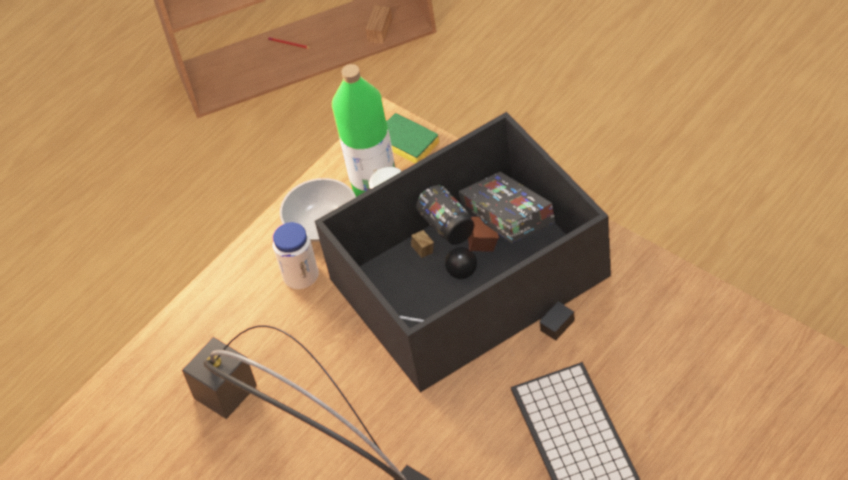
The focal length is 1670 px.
<question>Estimate the camera's range to the block at (557, 321). [feet] Round it.</question>
<answer>About 9 ft.</answer>
<question>Quick one: depth of the box at (507, 207), in feet? Round it.</question>
<answer>About 9 ft.</answer>
<question>Could you estimate how far the sponge at (410, 138) is from the camera, in feet? Round it.</question>
<answer>About 10 ft.</answer>
<question>From the camera's point of view, which is nearer: point (606, 463) or point (801, 152)?</question>
<answer>Point (606, 463).</answer>
<question>Quick one: depth of the bottle at (361, 129), in feet? Round it.</question>
<answer>About 10 ft.</answer>
<question>Of the two, point (570, 47) and point (548, 406), which is closest to the camera?</question>
<answer>Point (548, 406).</answer>
<question>Of the two, point (235, 394) and point (34, 377), which is closest to the camera?</question>
<answer>Point (235, 394).</answer>
<question>Measure the straight-line distance from point (34, 377) to point (519, 233). [feet] Round it.</question>
<answer>About 5 ft.</answer>
